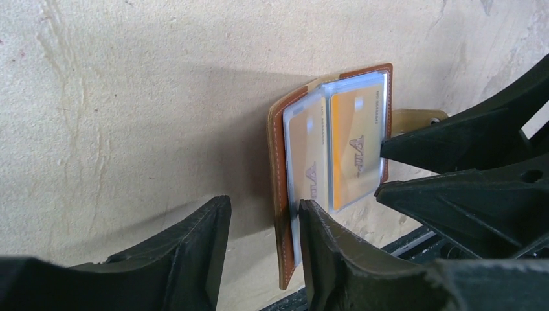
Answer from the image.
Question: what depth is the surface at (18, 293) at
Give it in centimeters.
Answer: 3.1 cm

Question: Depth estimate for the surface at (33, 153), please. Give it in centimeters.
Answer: 11.2 cm

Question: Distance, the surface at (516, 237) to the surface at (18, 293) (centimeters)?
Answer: 21.1 cm

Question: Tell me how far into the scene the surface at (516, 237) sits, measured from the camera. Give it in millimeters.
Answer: 158 mm

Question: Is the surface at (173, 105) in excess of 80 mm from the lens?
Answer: yes

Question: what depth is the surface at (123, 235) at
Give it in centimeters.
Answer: 14.0 cm

